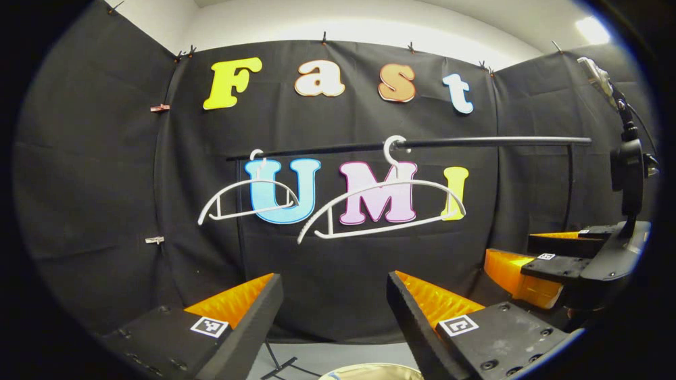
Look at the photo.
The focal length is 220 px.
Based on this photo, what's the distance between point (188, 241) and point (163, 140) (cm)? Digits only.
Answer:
57.2
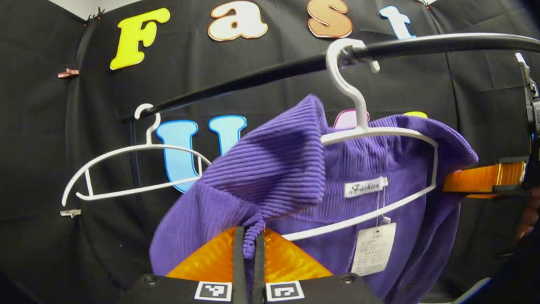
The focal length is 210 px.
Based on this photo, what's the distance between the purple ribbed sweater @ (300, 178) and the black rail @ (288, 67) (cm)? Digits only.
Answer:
13.0
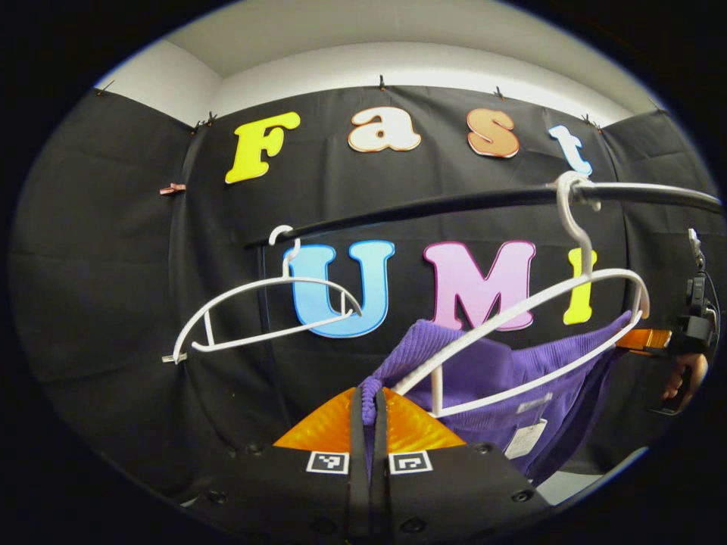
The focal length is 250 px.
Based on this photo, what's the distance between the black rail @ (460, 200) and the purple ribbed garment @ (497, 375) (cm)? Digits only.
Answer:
17.3
